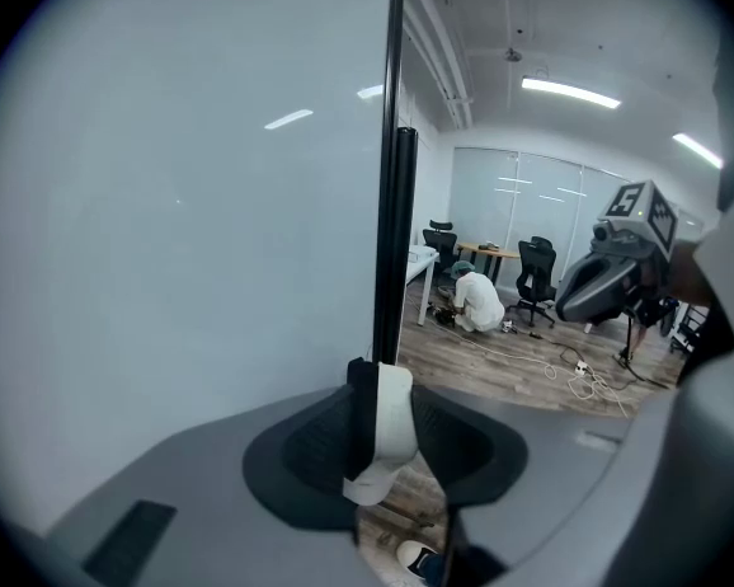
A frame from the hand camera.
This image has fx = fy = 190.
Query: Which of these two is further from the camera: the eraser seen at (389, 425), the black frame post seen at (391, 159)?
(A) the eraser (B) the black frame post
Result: B
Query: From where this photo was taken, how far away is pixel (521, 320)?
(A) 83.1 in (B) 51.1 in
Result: A
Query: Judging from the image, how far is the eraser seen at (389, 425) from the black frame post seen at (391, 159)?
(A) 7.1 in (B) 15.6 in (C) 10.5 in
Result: A
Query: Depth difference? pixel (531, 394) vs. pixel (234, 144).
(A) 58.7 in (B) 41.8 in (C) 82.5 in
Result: B
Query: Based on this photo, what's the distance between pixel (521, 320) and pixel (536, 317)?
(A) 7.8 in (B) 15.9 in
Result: B
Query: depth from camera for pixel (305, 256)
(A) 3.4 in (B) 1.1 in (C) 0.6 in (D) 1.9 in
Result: A
